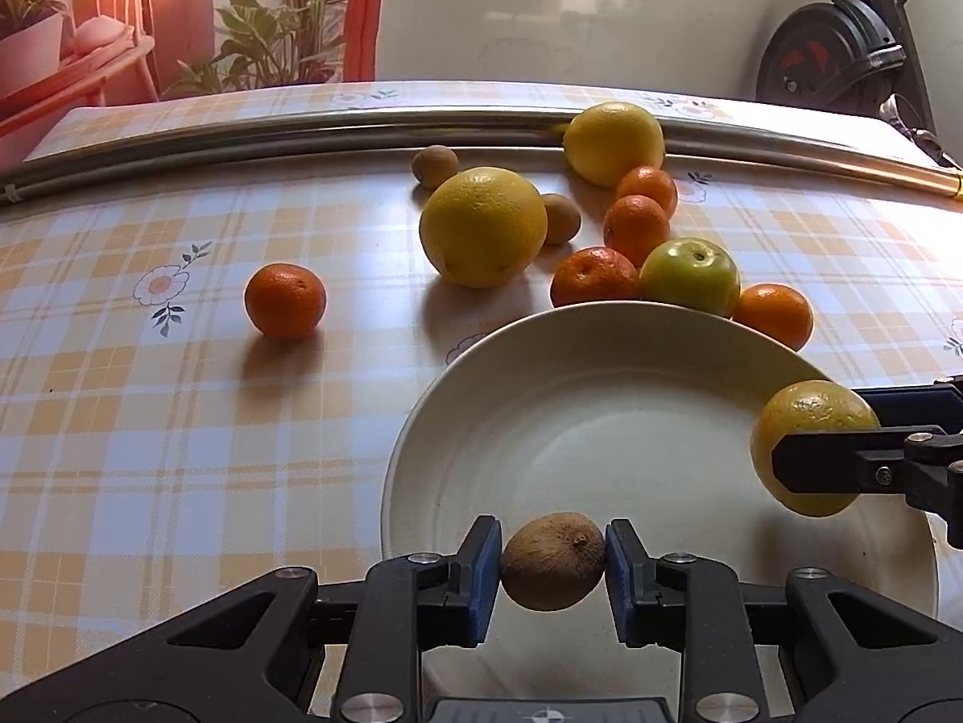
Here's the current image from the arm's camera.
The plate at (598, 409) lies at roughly 0.240 metres from the camera.
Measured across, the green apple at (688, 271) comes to 0.044 metres.
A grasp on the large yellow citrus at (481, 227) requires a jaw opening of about 0.058 metres.
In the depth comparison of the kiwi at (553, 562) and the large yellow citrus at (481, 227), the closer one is the kiwi.
